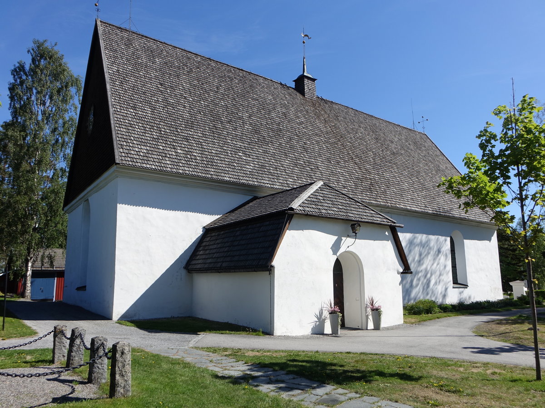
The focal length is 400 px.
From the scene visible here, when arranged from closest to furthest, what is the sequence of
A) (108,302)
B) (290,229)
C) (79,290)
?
(290,229) → (108,302) → (79,290)

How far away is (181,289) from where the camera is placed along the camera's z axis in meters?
15.6

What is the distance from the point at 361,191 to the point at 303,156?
11.1ft

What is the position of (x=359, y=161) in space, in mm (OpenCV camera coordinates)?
(4777, -2370, 22312)

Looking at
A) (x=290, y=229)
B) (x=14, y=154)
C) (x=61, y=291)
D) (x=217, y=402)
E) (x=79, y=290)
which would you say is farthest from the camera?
(x=61, y=291)

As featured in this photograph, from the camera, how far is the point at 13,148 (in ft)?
88.0

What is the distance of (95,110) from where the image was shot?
60.9 feet

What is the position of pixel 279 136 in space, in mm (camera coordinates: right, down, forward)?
(328, -3379, 20109)

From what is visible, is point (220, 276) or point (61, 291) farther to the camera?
point (61, 291)

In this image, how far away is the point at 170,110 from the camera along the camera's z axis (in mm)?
17250

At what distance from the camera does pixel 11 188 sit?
26672 millimetres

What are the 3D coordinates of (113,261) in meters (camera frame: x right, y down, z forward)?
(-5.67, 2.07, 14.43)

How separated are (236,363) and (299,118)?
55.5ft

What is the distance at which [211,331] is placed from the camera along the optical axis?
1171 cm

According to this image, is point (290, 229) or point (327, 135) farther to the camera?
point (327, 135)

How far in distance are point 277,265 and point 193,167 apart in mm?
6076

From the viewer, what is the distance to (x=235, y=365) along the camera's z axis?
7602 mm

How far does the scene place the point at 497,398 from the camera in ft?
18.9

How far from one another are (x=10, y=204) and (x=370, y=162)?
2263 cm

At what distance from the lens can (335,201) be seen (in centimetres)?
1401

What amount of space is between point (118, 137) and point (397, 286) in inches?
455

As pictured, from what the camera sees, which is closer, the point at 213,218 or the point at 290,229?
the point at 290,229

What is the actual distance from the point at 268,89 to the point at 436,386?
19696 mm
